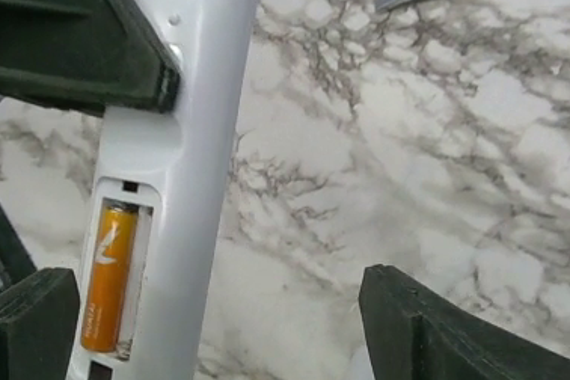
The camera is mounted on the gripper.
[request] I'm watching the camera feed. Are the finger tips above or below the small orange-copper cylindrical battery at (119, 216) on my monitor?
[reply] below
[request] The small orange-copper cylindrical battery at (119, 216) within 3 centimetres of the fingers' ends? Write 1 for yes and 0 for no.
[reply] 0
